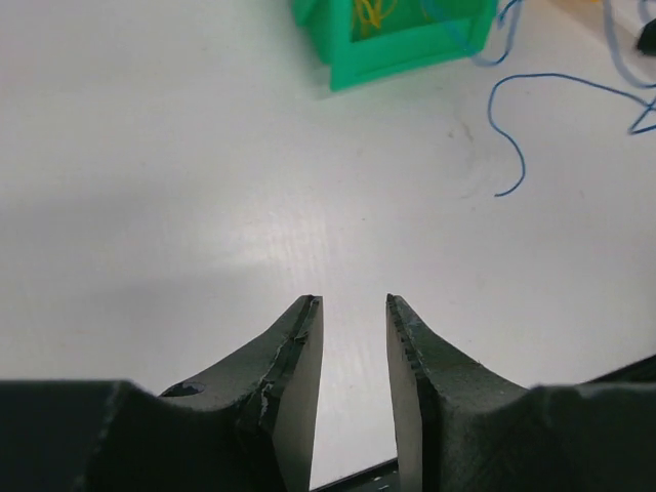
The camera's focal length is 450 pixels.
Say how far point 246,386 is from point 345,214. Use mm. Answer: 253 mm
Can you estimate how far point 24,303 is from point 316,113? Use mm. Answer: 215 mm
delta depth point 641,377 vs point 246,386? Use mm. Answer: 326 mm
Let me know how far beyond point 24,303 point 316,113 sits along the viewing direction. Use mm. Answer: 47 mm
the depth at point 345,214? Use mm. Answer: 321 mm
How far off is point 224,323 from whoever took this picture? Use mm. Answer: 298 mm
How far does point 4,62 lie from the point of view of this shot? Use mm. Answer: 263 mm
